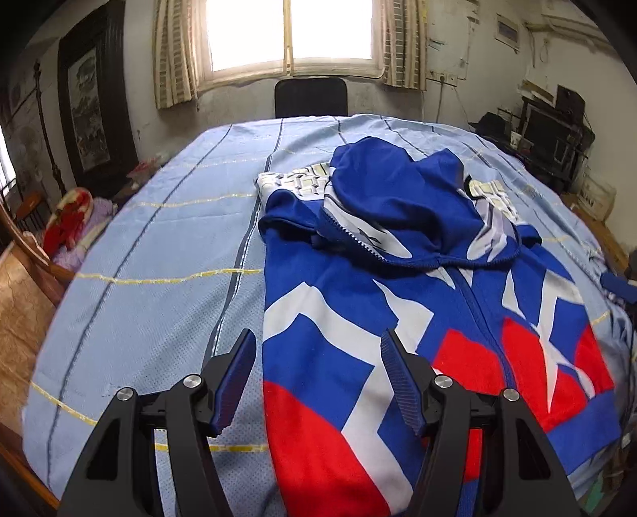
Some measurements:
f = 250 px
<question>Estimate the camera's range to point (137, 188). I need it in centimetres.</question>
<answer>107.7 centimetres.</answer>
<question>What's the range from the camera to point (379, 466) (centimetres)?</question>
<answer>8.5 centimetres.</answer>
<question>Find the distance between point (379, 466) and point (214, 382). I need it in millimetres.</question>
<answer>88 millimetres.</answer>
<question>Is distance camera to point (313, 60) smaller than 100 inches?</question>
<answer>Yes.</answer>
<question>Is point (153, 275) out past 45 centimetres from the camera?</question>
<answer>No.</answer>
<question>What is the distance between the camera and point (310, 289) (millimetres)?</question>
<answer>186 millimetres.</answer>
